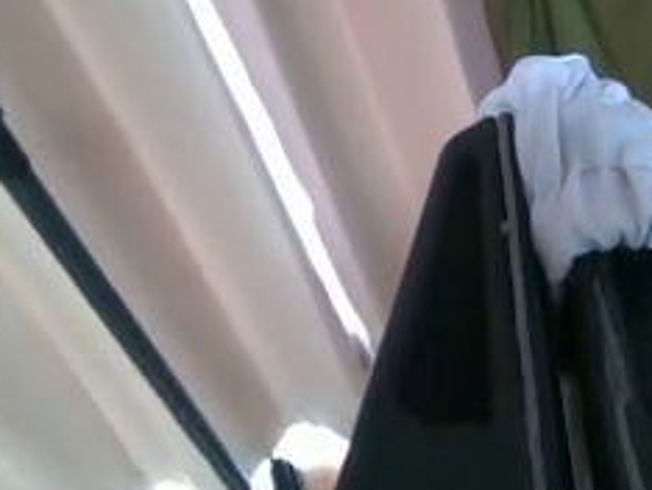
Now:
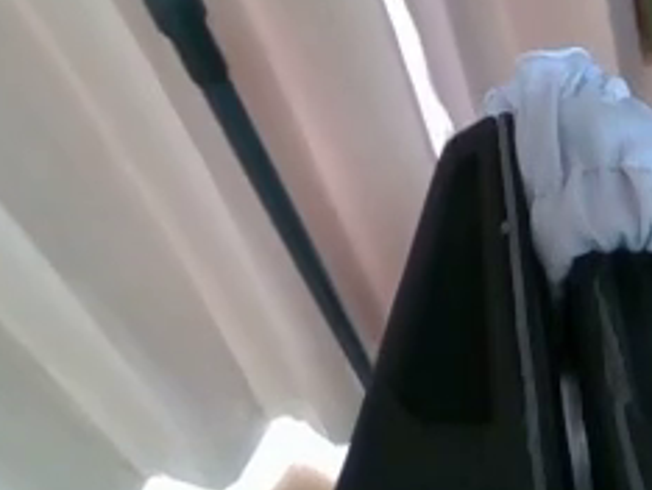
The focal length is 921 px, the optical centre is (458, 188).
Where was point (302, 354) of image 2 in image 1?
[175, 424]
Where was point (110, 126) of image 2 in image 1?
out of view
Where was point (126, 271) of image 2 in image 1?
out of view
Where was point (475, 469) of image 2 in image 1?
on the gripper
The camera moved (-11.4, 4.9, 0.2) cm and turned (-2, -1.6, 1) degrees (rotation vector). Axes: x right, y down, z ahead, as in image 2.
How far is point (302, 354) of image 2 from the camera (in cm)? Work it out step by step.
Same point in image 1: (175, 424)
Lens distortion: small
Corrected for the turn = (175, 424) rotated by (2, 1.6, -1) degrees = (209, 393)
Parallax in x = 209 - 302 = -93 px
Pixels from centre = 209 - 458 = -249 px
Depth = (focal length * move right - pixels from centre * move ahead) / parallax = (921 * (-11.4) - (-249) * 0.2) / (-93) = (-10499.4 - (-49.8)) / (-93) = -10449.6 / (-93) = 112.4 cm
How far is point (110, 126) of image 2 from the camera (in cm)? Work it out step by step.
Same point in image 1: out of view, so can't triangulate
Estimated depth: about 86.4 cm
